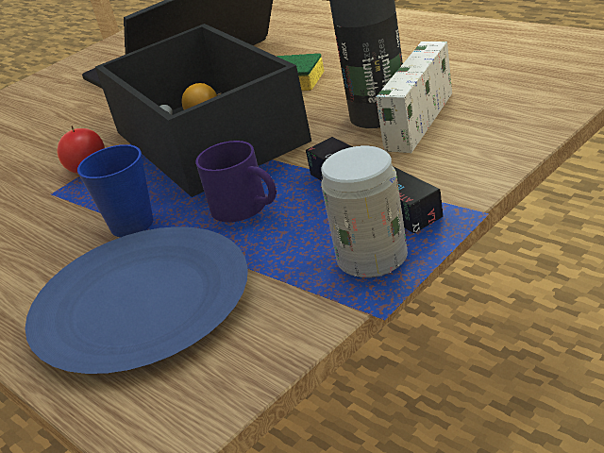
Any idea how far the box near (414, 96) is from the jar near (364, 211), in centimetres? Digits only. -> 31.0
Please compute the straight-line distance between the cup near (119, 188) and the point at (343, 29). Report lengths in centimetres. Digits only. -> 37.7
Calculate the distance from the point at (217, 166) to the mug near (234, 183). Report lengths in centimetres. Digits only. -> 7.3
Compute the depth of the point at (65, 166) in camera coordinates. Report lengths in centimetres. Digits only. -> 122.7
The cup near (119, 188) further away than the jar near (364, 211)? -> Yes.
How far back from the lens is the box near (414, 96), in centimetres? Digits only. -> 109.9
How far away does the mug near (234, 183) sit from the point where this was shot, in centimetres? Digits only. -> 102.1
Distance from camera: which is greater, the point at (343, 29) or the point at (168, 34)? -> point at (168, 34)
